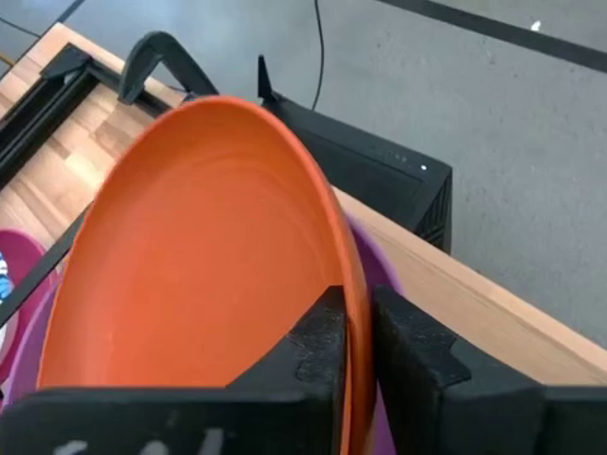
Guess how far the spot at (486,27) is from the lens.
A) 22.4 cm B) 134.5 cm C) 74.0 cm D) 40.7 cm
B) 134.5 cm

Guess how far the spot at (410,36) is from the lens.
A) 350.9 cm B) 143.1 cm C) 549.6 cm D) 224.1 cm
B) 143.1 cm

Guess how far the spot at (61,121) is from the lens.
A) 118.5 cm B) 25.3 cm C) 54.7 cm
C) 54.7 cm

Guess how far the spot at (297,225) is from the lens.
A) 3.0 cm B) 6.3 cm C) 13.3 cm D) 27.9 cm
C) 13.3 cm

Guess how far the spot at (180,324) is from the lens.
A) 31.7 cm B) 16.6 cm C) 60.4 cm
B) 16.6 cm

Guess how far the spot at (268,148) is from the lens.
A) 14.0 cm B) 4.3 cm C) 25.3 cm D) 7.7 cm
A) 14.0 cm

